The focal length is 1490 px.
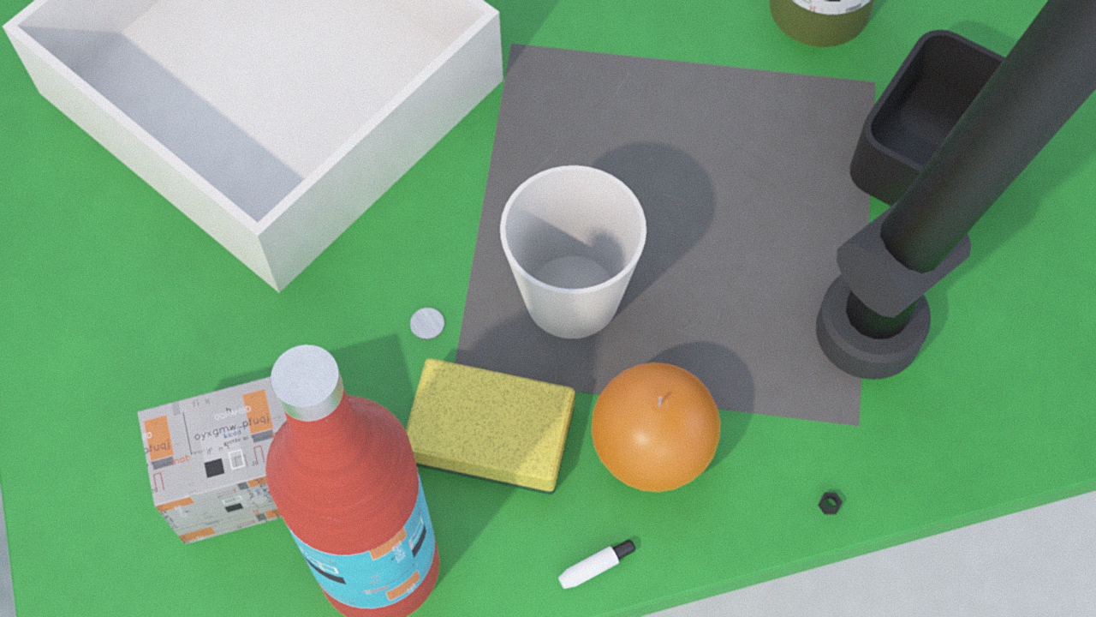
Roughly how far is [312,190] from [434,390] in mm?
152

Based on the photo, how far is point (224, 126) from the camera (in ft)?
3.515

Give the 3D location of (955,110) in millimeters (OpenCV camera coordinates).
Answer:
(294, -142, 1071)

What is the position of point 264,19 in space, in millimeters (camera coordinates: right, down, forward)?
(-212, -216, 1112)

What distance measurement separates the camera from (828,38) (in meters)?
1.092

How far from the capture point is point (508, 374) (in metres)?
0.988

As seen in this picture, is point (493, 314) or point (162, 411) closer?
point (162, 411)

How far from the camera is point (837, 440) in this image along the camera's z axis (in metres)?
0.967

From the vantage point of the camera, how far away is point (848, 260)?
0.892 meters

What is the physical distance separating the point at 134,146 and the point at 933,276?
52.9 cm

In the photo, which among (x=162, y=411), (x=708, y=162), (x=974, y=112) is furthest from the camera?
(x=708, y=162)

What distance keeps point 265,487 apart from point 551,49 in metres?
0.404

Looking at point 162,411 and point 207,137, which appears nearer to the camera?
point 162,411

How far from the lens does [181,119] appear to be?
1074 millimetres

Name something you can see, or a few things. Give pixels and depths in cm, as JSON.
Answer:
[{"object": "nut", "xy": [833, 497], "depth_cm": 94.5}, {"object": "sponge", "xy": [490, 426], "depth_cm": 94.0}]

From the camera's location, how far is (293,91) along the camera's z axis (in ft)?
3.557

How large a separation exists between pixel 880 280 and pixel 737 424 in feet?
0.499

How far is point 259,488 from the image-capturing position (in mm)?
891
